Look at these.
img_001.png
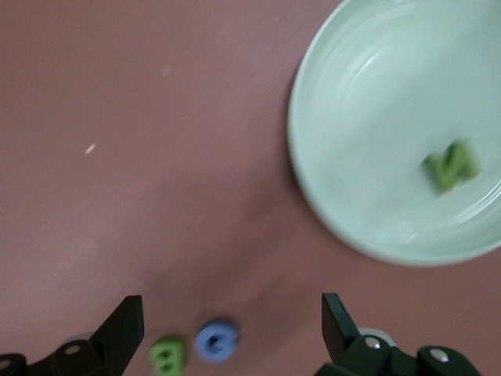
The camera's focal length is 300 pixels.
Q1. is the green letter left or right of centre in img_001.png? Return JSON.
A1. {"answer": "right"}

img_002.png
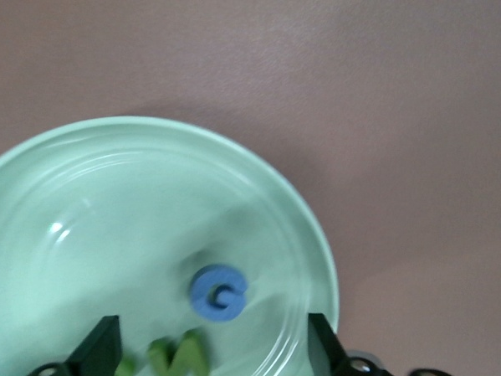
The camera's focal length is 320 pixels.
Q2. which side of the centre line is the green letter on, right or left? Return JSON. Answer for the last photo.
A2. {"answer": "left"}

